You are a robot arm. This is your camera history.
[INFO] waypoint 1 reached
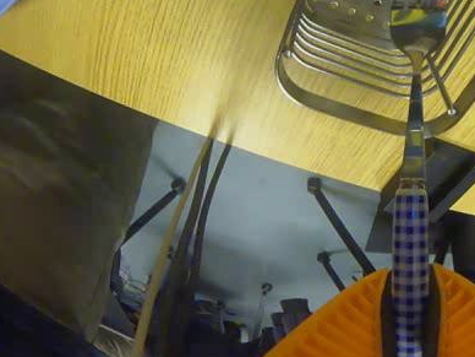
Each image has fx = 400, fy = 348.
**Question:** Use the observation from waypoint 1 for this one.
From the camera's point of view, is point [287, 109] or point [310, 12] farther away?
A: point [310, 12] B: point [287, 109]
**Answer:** B: point [287, 109]

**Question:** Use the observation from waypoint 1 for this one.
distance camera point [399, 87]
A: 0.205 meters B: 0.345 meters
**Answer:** A: 0.205 meters

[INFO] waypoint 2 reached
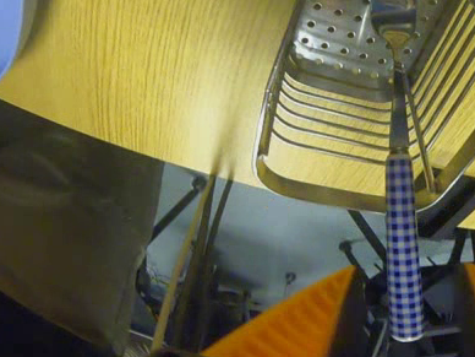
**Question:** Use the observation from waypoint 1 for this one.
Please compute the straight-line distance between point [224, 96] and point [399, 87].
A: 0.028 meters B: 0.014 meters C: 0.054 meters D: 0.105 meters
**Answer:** D: 0.105 meters

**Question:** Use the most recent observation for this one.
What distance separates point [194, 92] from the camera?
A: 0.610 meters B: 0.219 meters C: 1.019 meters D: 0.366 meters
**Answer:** B: 0.219 meters

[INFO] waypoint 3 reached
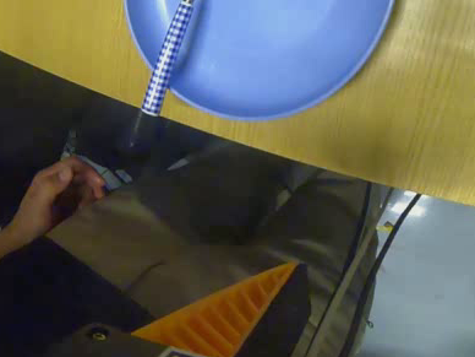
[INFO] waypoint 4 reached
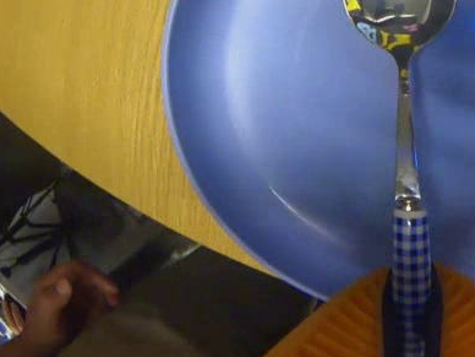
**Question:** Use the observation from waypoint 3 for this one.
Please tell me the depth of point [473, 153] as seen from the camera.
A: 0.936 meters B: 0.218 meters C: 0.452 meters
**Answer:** B: 0.218 meters

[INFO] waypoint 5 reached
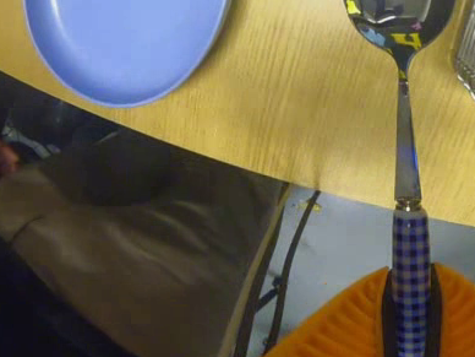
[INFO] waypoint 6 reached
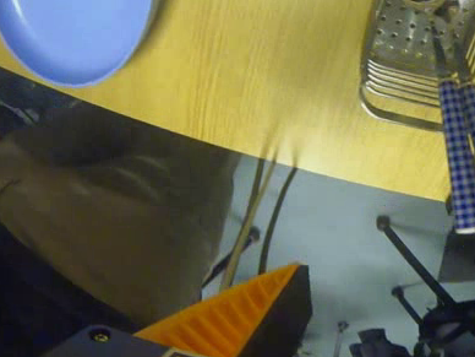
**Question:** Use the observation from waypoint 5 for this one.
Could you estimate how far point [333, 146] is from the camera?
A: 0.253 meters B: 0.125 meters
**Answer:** A: 0.253 meters

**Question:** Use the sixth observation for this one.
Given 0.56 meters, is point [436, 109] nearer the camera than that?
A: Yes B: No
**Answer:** A: Yes

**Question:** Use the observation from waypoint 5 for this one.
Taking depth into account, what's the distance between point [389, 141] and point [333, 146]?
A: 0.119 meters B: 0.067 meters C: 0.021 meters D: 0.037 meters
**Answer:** D: 0.037 meters

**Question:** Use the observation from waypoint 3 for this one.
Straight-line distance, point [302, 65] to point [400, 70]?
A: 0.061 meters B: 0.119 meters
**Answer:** A: 0.061 meters

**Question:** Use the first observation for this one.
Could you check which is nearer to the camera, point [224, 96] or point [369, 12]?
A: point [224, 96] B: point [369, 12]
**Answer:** B: point [369, 12]

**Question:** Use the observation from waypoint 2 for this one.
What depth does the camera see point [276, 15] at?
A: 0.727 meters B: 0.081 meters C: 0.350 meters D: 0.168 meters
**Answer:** D: 0.168 meters

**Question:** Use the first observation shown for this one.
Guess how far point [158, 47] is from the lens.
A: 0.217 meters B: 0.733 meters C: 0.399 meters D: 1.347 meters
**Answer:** A: 0.217 meters

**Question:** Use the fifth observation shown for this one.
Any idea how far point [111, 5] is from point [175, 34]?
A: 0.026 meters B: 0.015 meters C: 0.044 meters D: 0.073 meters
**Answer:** D: 0.073 meters

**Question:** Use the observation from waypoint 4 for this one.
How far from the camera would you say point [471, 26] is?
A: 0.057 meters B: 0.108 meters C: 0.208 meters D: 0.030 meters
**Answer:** B: 0.108 meters

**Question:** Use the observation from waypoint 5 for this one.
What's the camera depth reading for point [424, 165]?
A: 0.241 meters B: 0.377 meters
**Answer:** A: 0.241 meters

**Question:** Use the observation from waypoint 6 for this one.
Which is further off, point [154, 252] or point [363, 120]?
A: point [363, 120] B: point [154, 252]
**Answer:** B: point [154, 252]

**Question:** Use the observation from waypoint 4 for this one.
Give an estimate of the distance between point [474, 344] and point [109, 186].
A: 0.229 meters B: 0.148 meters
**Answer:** A: 0.229 meters

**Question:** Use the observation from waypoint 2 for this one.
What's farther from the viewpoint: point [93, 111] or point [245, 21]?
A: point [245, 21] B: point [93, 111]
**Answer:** B: point [93, 111]

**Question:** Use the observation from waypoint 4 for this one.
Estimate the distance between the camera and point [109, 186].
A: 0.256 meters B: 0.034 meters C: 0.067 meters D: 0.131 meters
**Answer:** A: 0.256 meters

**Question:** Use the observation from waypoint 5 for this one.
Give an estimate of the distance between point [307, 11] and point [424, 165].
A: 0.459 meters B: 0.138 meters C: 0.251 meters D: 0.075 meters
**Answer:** B: 0.138 meters

